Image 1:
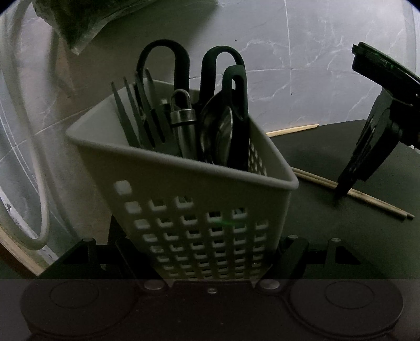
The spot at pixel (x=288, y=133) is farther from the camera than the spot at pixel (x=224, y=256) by 30.4 centimeters.
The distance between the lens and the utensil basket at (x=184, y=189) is 6.8 centimeters.
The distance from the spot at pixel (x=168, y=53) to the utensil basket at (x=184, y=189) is 30.5 centimeters.
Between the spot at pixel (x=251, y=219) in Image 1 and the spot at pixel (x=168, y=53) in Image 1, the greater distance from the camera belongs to the spot at pixel (x=168, y=53) in Image 1.
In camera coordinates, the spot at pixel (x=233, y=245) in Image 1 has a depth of 8.6 centimeters.
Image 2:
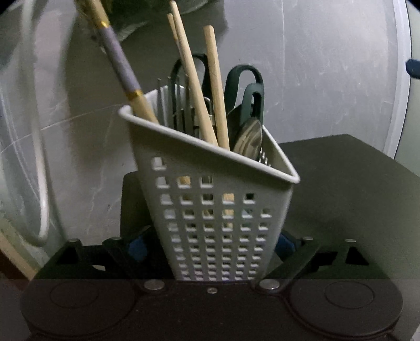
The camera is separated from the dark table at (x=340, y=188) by 28.2 centimeters.
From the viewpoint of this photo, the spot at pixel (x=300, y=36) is 32.8 centimeters away.
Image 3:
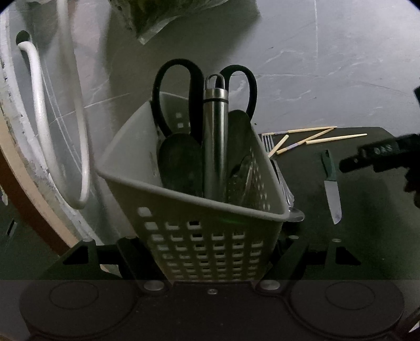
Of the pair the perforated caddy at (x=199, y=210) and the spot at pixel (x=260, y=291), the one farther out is the perforated caddy at (x=199, y=210).
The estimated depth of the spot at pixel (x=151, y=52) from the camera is 31.2 centimeters.
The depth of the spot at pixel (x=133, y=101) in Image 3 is 36.6 centimeters.
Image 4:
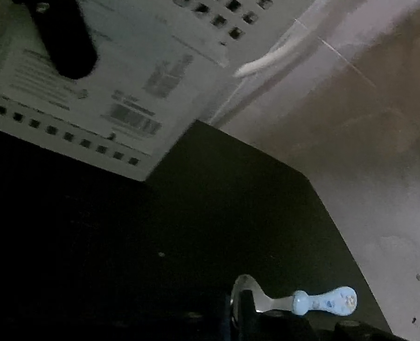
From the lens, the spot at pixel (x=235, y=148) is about 31.8 centimeters away.
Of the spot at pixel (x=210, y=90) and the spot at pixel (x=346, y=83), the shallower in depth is the spot at pixel (x=210, y=90).
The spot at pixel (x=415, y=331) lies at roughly 24.2 centimeters from the camera.
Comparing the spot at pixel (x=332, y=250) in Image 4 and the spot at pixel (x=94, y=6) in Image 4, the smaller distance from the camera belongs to the spot at pixel (x=94, y=6) in Image 4.
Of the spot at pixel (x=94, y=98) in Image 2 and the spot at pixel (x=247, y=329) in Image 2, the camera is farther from the spot at pixel (x=94, y=98) in Image 2.
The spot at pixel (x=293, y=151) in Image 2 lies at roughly 39.6 centimeters from the camera.
